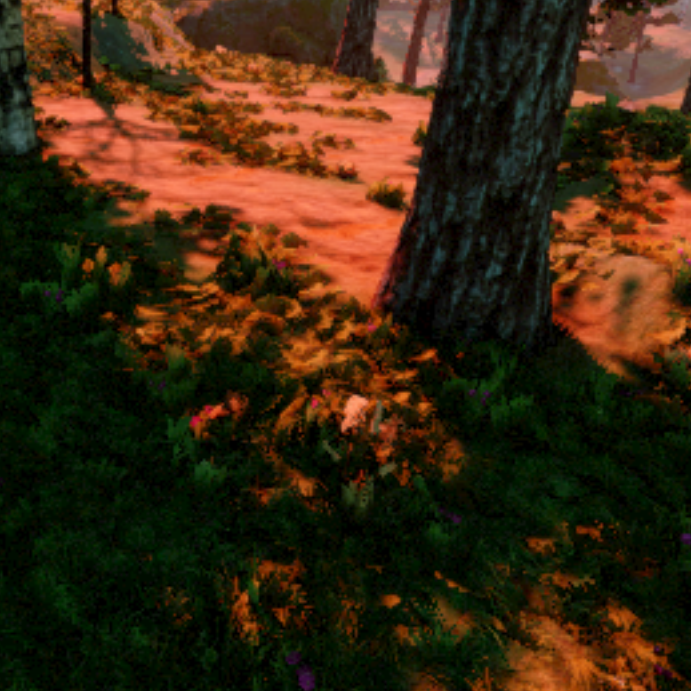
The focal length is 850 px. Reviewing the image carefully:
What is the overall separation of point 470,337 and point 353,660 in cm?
302

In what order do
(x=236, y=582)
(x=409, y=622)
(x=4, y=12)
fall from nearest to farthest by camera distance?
(x=236, y=582)
(x=409, y=622)
(x=4, y=12)

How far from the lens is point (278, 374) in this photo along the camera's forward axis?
6.21 meters

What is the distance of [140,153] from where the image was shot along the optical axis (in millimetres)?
10703

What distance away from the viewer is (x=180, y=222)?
338 inches

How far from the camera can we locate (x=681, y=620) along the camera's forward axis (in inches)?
198

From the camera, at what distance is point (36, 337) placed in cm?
635

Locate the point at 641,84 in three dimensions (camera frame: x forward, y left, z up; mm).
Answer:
(78358, -25537, 23545)

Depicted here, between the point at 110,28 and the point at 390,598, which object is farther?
the point at 110,28

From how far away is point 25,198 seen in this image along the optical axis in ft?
27.3

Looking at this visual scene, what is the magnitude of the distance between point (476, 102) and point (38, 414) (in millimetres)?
3692

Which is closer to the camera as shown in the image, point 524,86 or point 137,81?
point 524,86

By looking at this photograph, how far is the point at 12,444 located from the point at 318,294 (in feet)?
10.2

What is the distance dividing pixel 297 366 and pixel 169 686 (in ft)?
9.01

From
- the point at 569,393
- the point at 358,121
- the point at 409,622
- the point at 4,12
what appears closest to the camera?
the point at 409,622

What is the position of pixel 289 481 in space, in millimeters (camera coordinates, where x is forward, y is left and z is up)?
(5349, 373, -770)

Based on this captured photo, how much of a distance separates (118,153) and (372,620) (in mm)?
7662

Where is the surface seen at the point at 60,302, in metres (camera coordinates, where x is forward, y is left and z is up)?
(6.50, 2.25, 0.33)

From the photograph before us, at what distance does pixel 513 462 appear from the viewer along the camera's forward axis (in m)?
5.88

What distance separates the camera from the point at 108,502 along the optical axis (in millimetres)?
4931

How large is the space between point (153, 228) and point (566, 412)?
4257mm

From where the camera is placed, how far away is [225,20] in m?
30.4
